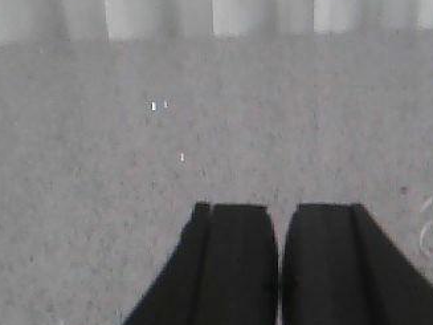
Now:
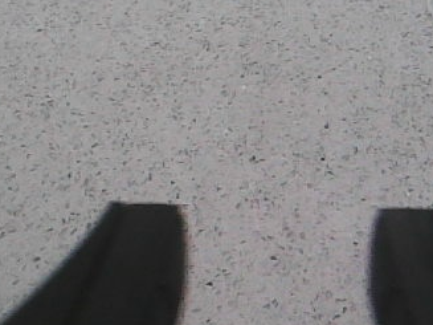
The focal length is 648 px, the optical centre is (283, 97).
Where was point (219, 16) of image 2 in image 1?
hidden
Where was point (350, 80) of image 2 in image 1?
hidden
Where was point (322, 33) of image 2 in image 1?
hidden
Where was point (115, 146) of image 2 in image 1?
out of view
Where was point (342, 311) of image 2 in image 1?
out of view
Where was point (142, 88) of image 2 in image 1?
hidden
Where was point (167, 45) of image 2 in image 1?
hidden
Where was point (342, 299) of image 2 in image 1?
out of view
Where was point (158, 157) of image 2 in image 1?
out of view
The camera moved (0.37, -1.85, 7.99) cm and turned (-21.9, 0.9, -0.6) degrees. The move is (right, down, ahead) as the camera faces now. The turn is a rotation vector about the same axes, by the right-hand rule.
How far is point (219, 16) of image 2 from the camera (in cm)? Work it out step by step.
Same point in image 1: hidden, so can't triangulate
Depth ≈ 37.5 cm
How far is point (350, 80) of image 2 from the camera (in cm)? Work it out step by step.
Same point in image 1: hidden, so can't triangulate
Depth ≈ 34.1 cm
